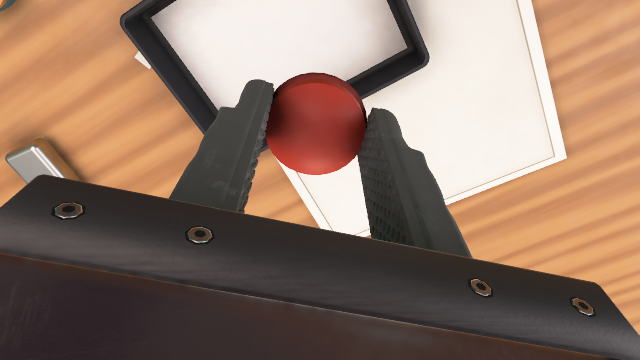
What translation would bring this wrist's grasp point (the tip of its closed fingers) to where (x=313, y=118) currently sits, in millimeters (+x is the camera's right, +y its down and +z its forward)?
(-1, 2, -15)

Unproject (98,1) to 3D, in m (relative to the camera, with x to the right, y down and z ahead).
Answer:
(-0.224, -0.181, 0.418)

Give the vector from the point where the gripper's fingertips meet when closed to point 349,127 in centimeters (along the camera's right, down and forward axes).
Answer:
(1.4, 0.5, -1.0)

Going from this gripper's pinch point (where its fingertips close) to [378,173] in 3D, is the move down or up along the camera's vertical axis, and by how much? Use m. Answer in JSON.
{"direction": "down", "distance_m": 0.025}

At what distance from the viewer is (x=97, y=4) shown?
41.9 centimetres

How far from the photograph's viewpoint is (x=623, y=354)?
0.226 ft

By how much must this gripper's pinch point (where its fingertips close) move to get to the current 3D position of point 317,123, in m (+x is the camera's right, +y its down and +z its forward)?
(0.000, 0.004, -0.014)

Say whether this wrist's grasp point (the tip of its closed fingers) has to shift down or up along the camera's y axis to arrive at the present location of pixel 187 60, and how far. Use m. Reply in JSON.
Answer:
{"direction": "up", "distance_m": 0.100}

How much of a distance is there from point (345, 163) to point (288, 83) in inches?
1.71

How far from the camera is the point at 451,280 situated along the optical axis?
7.4 centimetres

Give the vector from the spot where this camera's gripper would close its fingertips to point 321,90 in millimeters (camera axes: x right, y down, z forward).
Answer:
(2, -10, -15)

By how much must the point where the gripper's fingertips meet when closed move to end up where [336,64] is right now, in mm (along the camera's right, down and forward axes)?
(19, -96, 256)

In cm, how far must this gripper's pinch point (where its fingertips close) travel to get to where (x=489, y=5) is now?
33.0

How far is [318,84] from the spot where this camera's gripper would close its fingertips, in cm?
1.9

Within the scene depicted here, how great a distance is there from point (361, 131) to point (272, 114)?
0.128ft

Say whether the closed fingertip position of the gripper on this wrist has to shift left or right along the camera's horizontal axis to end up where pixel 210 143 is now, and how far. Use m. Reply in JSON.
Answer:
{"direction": "left", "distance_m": 0.030}

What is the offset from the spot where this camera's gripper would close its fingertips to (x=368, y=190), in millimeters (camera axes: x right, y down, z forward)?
(19, 31, -30)

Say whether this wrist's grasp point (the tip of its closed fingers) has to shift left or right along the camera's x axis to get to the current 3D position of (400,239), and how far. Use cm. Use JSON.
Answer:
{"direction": "right", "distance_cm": 2.2}

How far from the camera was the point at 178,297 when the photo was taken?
0.056 meters

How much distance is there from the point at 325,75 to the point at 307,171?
0.043 m
